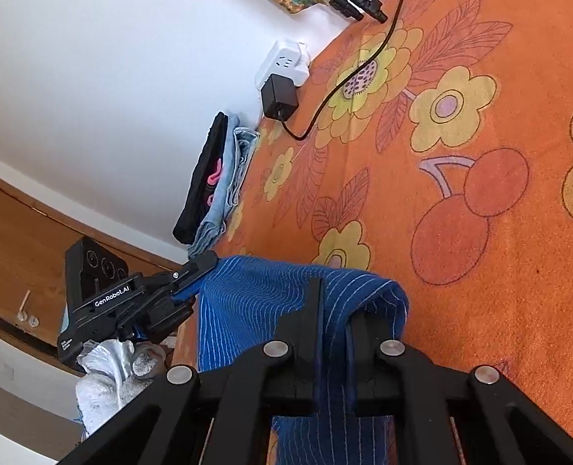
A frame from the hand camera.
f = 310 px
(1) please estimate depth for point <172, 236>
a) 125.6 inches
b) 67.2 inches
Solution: b) 67.2 inches
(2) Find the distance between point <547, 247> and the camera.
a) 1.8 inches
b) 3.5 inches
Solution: b) 3.5 inches
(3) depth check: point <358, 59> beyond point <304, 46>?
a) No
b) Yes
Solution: a) No
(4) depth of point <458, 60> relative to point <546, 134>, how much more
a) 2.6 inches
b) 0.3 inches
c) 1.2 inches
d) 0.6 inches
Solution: a) 2.6 inches
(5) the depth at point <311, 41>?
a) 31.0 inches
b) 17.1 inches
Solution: b) 17.1 inches
